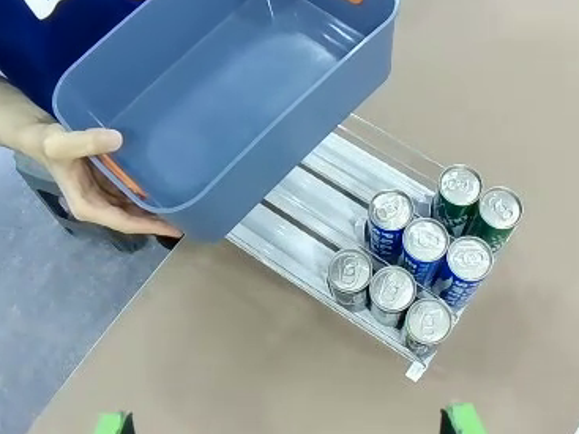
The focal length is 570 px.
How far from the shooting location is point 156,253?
176.3 centimetres

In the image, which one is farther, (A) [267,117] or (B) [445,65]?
(B) [445,65]

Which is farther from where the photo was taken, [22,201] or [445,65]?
[22,201]

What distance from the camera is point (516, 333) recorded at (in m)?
0.695

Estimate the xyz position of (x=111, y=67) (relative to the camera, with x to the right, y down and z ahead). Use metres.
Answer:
(-0.170, -0.145, 0.515)

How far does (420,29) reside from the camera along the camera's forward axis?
2.902 ft

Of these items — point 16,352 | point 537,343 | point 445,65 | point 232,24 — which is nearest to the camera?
point 232,24

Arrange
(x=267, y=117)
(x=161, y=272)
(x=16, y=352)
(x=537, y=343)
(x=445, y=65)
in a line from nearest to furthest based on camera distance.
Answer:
(x=267, y=117)
(x=537, y=343)
(x=161, y=272)
(x=445, y=65)
(x=16, y=352)

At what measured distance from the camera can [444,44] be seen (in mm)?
868

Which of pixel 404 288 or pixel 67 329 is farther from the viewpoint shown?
pixel 67 329

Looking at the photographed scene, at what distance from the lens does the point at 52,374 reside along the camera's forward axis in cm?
165.5

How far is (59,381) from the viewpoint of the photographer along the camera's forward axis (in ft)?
5.394

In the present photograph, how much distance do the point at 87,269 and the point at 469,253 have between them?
4.826 feet

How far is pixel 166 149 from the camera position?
1.775ft

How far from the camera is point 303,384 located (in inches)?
27.87

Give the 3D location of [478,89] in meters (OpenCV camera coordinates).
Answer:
(0.292, -0.199, 0.832)

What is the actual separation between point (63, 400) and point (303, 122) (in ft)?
1.792

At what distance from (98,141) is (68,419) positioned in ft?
1.547

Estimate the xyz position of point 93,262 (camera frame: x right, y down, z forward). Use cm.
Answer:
(-64.4, 14.7, 179.2)

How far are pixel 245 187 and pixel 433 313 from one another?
0.267 m

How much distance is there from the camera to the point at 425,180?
788 mm

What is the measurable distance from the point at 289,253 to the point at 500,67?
0.449 meters

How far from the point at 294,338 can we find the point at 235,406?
11.8 centimetres
